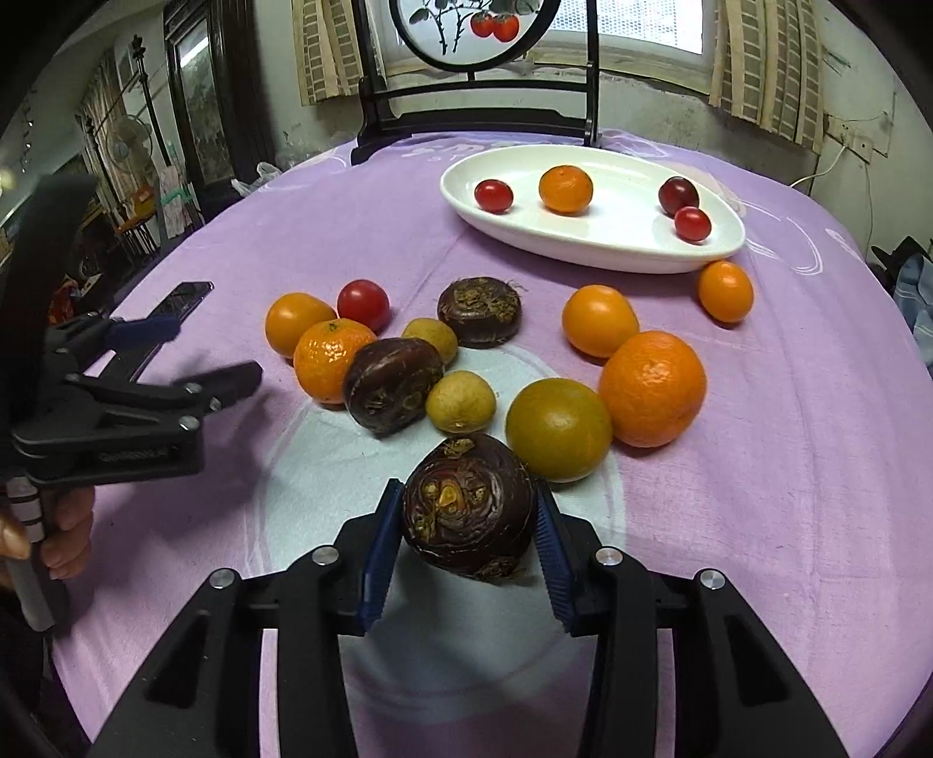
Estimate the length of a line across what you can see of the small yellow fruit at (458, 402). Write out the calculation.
True size ~ 2.8 cm
Opposite edges: (425, 403), (497, 401)
Size in the image = sqrt((497 - 425)**2 + (403 - 401)**2) = 72 px
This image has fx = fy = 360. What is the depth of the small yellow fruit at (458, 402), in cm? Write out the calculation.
Depth = focal length * true size / size in the image = 360 * 2.8 / 72 = 14.0 cm
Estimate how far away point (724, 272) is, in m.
0.164
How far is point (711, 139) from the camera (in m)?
0.642
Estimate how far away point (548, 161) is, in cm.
31.6
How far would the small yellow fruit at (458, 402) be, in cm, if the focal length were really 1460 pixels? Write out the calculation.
Depth = focal length * true size / size in the image = 1460 * 2.8 / 72 = 56.8 cm
